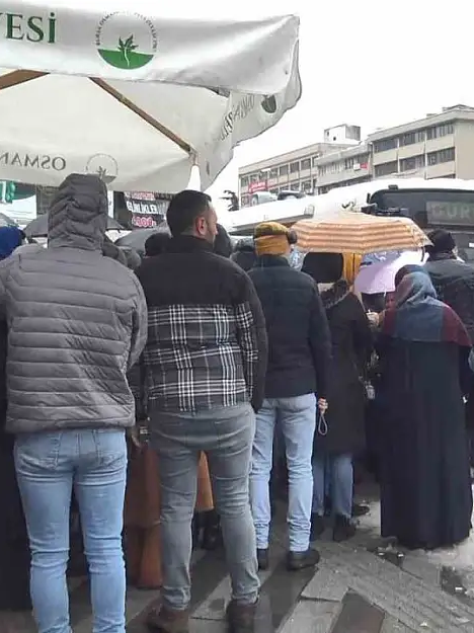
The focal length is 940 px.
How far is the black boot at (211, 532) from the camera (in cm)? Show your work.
Edge pixels: (210, 510), (212, 549)
True span: about 24.4 cm
Span in pixels = sqrt((212 - 210)^2 + (549 - 510)^2) = 39 px
Depth = focal length * true span / span in pixels = 940 * 24.4 / 39 = 588.1 cm
